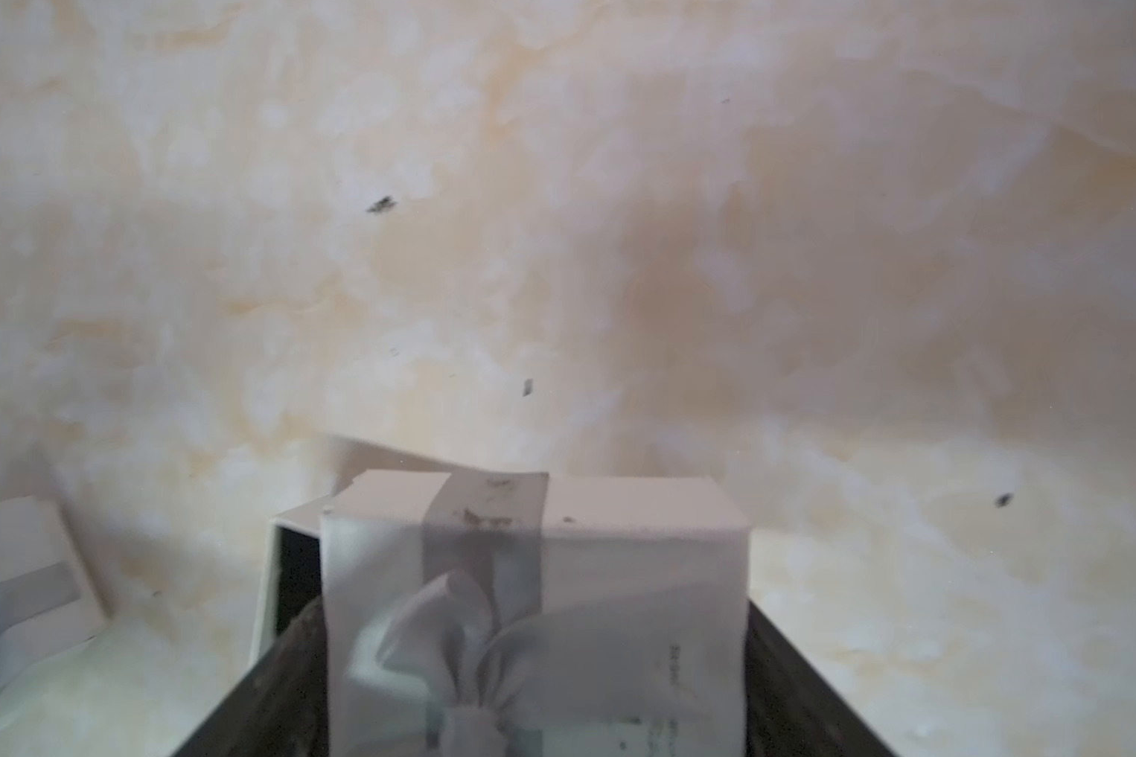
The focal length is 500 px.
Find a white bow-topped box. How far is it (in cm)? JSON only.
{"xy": [596, 724], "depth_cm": 8.6}
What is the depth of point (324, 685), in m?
0.09
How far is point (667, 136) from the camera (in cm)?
18.4
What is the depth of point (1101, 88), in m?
0.15
